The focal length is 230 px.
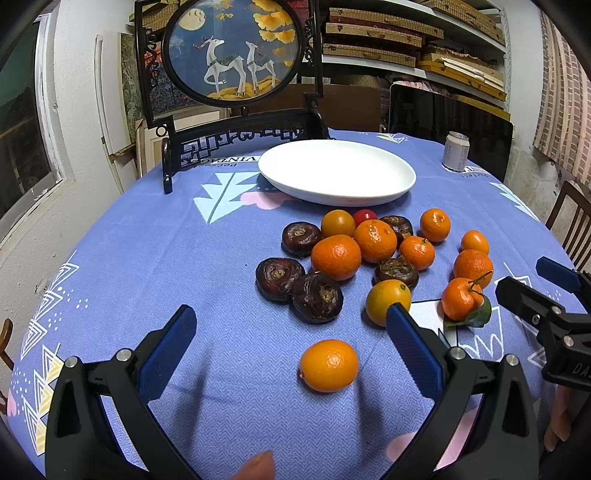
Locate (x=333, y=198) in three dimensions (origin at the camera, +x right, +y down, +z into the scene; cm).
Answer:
(4.8, -5.0, 26.0)

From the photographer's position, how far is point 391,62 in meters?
0.856

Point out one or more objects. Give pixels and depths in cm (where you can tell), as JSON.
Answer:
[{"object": "wooden chair", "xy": [559, 205]}, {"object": "empty white plate", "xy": [338, 172], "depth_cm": 37.7}, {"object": "lone orange kumquat", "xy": [329, 366], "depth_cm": 11.7}, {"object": "black stand", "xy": [231, 52], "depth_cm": 32.6}]

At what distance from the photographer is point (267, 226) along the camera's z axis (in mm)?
272

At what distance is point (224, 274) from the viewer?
212 mm

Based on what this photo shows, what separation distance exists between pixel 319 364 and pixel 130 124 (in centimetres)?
161.5

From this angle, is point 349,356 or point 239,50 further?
point 239,50

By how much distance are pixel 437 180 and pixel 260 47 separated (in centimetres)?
46.0

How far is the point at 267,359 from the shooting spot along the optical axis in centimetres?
14.8

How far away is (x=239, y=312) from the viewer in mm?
180

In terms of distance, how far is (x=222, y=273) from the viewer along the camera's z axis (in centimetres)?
21.4

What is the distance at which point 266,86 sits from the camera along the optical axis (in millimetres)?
407

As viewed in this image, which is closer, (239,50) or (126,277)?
(126,277)

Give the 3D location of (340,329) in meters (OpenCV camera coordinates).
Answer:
(0.038, 0.069, 0.167)

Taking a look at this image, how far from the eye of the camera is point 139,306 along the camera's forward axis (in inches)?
7.04

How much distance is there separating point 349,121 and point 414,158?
756 mm

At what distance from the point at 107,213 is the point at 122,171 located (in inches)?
44.35
